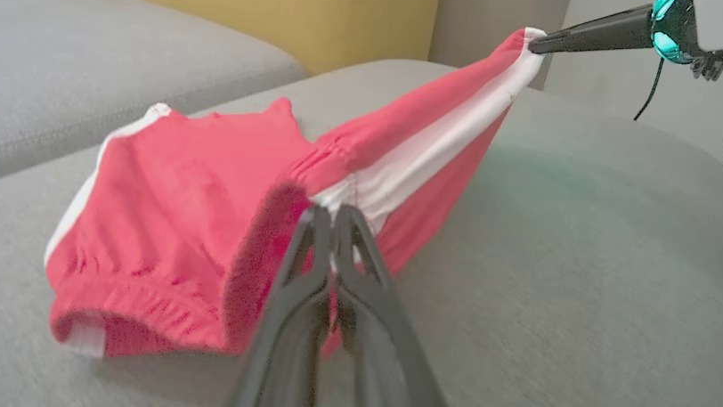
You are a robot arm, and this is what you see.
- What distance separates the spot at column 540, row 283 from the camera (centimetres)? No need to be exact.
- 27 centimetres
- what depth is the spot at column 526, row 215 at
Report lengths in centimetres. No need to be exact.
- 33 centimetres
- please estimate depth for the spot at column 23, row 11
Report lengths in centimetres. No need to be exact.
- 74 centimetres
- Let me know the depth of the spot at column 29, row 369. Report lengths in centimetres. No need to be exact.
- 18 centimetres
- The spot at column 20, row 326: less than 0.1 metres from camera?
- No
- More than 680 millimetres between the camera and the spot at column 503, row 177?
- No
